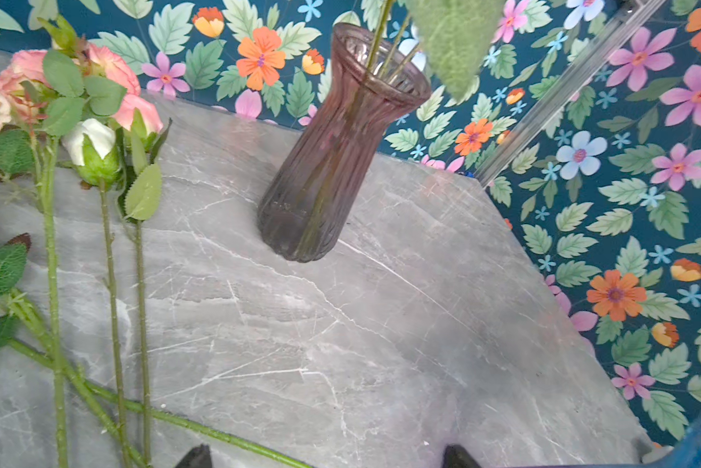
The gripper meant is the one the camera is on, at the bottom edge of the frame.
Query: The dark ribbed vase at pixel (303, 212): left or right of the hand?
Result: left
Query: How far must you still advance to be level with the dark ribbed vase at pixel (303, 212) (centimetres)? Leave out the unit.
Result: 29.3
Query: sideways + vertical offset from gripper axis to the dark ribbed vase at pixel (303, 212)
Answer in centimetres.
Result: left 3.2 / down 2.8
